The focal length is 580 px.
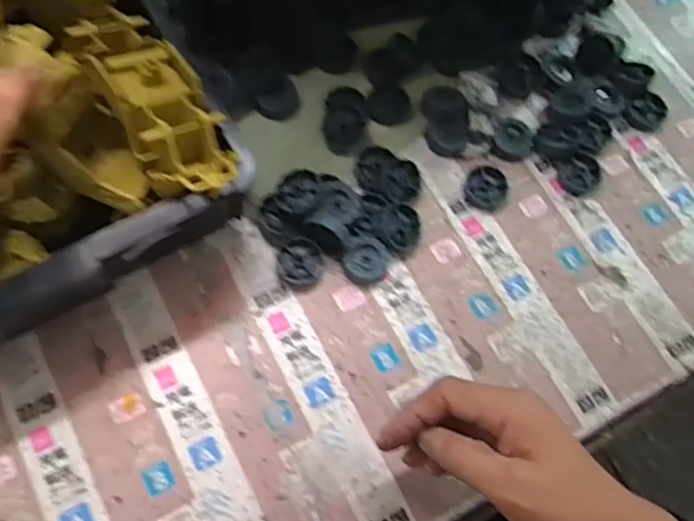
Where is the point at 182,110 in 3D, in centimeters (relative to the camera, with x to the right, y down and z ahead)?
(-11.2, -10.1, 38.7)

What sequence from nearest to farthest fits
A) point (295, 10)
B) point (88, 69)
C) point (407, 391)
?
point (88, 69) → point (407, 391) → point (295, 10)

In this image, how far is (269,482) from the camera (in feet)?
1.375

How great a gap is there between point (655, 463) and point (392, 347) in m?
0.877

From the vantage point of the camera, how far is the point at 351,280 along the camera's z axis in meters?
0.481

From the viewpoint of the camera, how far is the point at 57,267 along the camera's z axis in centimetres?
34.4

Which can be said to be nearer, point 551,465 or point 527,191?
point 551,465

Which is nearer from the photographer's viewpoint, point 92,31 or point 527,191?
point 92,31

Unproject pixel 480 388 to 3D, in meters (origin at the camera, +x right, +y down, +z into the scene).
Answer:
(0.078, 0.077, 0.357)

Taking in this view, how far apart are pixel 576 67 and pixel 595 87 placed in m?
0.028

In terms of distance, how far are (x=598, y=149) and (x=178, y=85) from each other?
14.71 inches

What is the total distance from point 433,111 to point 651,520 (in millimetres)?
356

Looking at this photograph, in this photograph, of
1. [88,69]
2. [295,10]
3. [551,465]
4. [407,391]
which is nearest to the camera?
[551,465]

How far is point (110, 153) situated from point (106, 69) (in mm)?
71

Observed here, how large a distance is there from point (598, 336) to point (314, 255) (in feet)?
0.792

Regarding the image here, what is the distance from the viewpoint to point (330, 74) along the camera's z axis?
0.541 metres

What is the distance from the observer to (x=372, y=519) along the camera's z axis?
422mm

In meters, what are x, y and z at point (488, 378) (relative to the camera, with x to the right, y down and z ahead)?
(0.111, 0.094, 0.474)

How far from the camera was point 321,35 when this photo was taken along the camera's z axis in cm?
52.1

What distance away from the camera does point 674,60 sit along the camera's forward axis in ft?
1.920

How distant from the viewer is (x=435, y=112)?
1.769 ft

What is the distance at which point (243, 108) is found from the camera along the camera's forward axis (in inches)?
20.37

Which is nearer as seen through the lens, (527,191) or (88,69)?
(88,69)
